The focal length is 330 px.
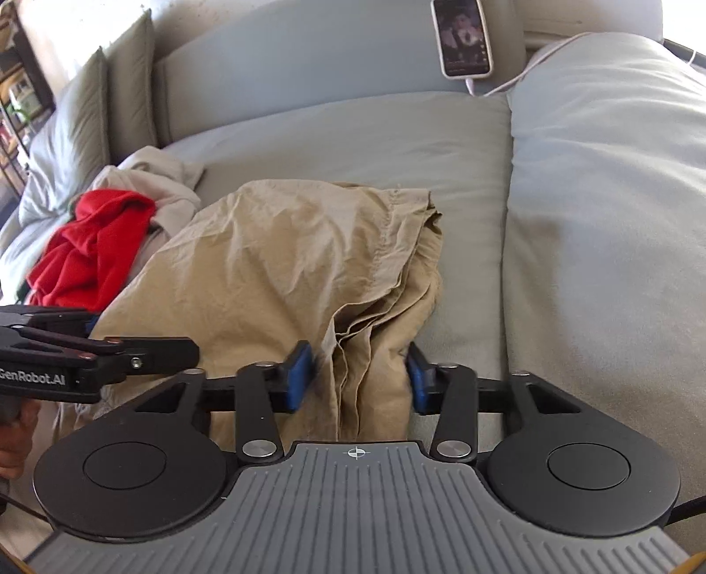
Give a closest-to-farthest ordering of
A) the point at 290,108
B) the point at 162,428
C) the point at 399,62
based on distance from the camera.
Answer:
the point at 162,428
the point at 399,62
the point at 290,108

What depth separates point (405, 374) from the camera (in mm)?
112

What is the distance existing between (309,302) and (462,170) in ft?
0.76

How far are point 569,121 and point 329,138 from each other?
30.3 centimetres

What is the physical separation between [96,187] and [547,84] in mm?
609

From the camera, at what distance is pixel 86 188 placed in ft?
2.18

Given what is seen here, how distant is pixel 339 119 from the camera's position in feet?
1.51

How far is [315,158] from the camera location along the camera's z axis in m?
0.39

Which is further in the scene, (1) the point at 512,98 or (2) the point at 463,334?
(1) the point at 512,98

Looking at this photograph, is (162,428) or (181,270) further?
(181,270)

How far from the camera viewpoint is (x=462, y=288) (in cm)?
20.8

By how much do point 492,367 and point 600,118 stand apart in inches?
9.64

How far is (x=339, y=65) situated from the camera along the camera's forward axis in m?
0.52

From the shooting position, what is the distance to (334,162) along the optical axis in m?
0.37

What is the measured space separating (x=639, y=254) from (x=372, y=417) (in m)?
0.17

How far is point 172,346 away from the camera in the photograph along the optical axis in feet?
0.45

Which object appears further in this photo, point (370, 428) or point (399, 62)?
point (399, 62)

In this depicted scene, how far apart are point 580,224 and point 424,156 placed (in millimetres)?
201

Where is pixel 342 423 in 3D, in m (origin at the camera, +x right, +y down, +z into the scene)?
(-0.007, 0.052, 0.112)

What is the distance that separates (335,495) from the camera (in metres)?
0.04

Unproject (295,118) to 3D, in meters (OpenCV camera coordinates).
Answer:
(-0.114, -0.280, 0.518)

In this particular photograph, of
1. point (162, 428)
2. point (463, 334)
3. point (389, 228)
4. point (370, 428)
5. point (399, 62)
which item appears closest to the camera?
point (162, 428)

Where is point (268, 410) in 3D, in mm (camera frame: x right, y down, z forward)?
(-22, 31, 72)
